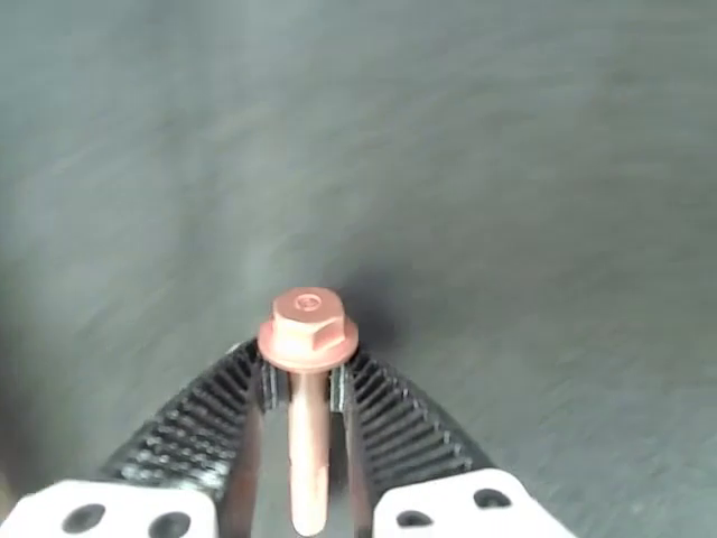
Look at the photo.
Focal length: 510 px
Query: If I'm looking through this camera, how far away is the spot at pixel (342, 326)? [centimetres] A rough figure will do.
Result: Roughly 11 cm
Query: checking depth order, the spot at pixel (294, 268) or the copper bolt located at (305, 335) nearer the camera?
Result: The copper bolt located at (305, 335)
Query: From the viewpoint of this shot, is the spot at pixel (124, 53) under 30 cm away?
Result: Yes
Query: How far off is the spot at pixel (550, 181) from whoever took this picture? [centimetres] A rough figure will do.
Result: Roughly 12 cm
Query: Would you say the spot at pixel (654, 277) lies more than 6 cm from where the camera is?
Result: Yes
